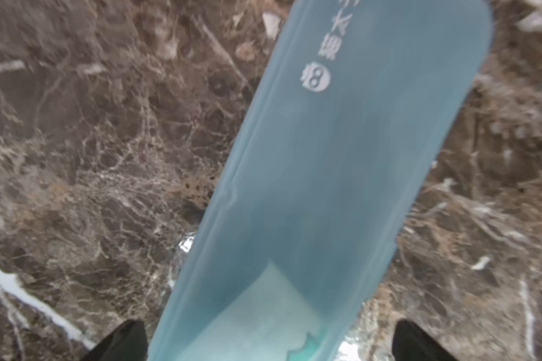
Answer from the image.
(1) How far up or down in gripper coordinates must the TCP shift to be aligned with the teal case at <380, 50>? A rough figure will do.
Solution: The gripper's vertical error to the teal case at <380, 50>, expressed in its own frame, is 8 cm up.
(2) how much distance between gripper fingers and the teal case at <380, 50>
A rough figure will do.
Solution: The distance separating the teal case at <380, 50> from the fingertips is 11 cm.
